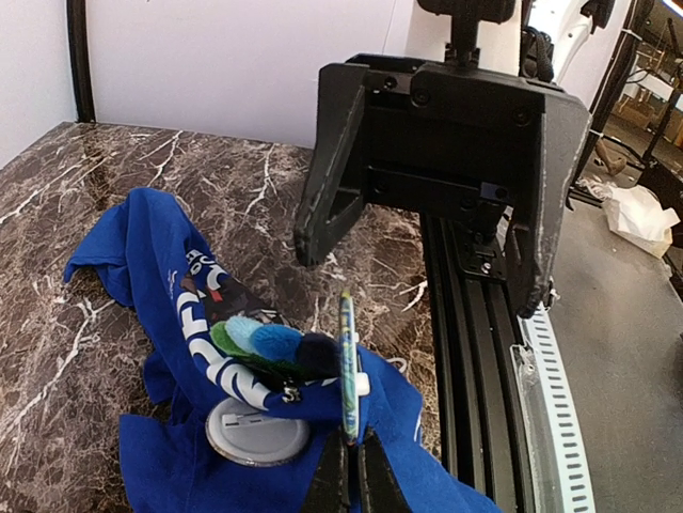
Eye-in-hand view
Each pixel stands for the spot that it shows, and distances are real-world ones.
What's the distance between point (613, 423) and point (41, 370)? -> 56.6 centimeters.
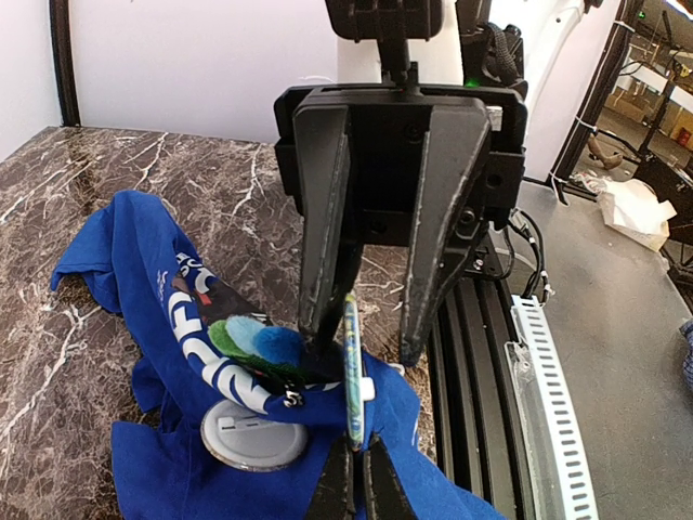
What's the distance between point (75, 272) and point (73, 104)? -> 52.5 centimeters.
